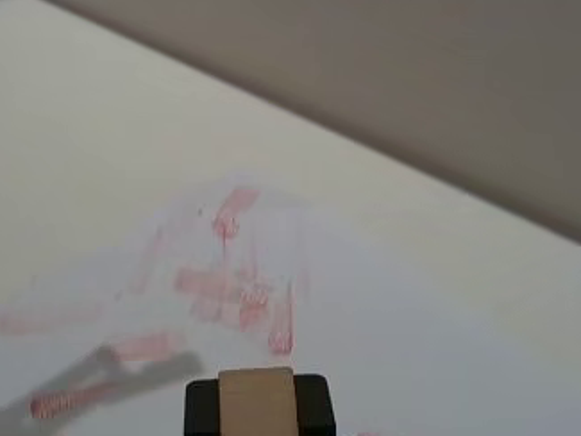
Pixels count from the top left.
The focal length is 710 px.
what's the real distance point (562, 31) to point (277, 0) approx. 0.151m
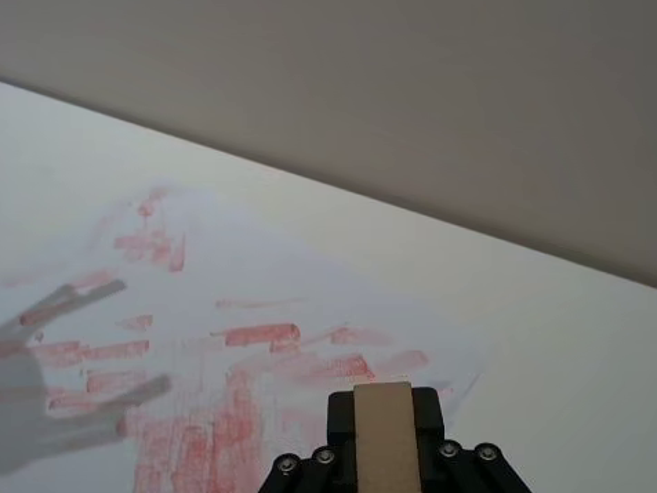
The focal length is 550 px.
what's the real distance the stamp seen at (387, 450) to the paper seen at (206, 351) approx. 0.191m
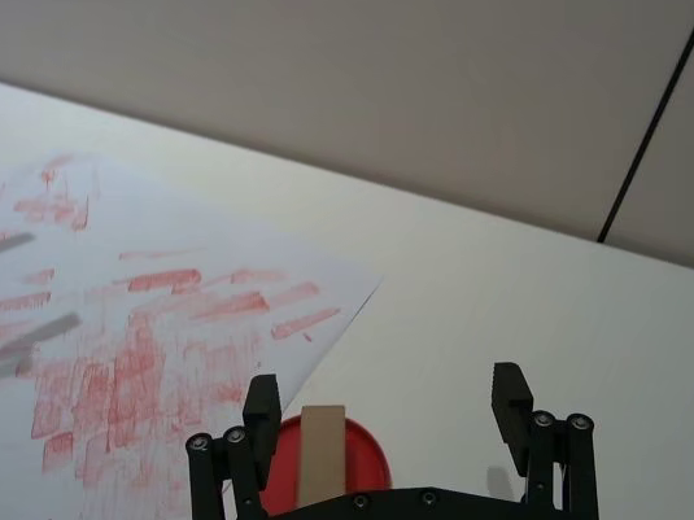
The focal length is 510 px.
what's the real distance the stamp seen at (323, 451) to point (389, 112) approx. 0.235m
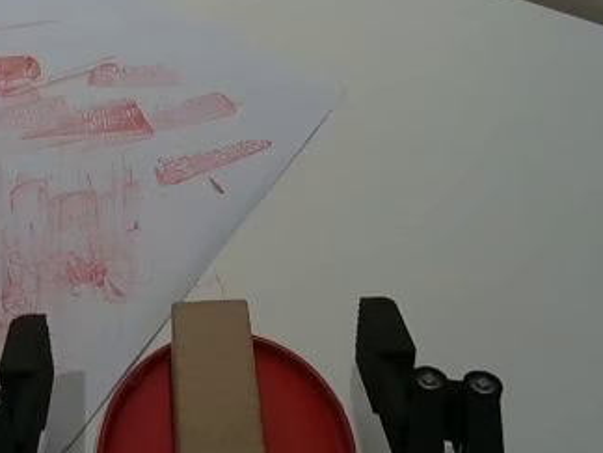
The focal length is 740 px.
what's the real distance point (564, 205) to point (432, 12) approx. 0.095m
